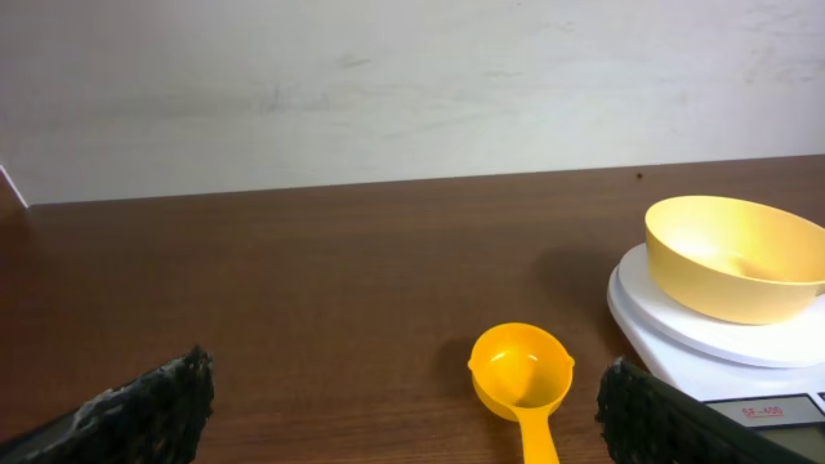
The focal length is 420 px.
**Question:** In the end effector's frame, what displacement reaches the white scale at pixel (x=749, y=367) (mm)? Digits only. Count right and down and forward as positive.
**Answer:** [+219, +125, +133]

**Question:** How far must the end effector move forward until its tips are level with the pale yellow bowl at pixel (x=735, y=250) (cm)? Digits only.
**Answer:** 23.0

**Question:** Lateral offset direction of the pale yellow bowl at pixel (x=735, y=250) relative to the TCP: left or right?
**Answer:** right

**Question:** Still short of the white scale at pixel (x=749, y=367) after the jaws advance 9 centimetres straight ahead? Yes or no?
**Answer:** Yes.

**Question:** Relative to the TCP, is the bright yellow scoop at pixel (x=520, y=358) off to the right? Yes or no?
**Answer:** Yes.

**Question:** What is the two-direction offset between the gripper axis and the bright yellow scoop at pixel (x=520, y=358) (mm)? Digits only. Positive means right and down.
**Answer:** [+75, +136]

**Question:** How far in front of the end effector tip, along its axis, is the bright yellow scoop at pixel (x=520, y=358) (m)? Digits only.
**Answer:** 0.154

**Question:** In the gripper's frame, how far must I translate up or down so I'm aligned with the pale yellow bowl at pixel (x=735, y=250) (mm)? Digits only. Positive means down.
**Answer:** +91

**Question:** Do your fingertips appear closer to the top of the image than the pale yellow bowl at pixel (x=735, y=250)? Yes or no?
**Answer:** No.

